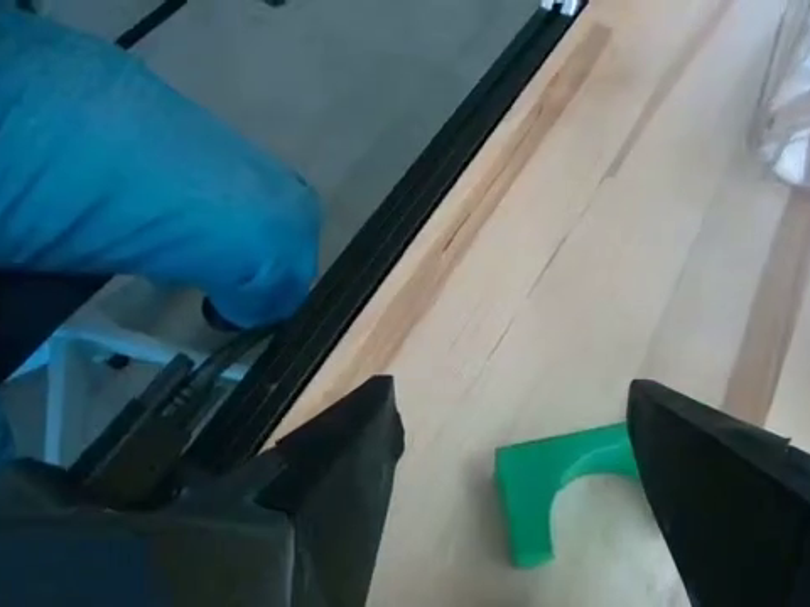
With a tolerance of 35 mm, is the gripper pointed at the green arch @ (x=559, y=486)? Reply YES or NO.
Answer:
NO
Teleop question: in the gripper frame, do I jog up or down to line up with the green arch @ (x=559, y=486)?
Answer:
down
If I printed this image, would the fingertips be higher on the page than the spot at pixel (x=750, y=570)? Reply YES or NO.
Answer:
YES
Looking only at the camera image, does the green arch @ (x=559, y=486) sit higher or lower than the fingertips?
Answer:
lower
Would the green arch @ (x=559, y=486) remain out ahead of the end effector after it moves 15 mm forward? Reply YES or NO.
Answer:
YES
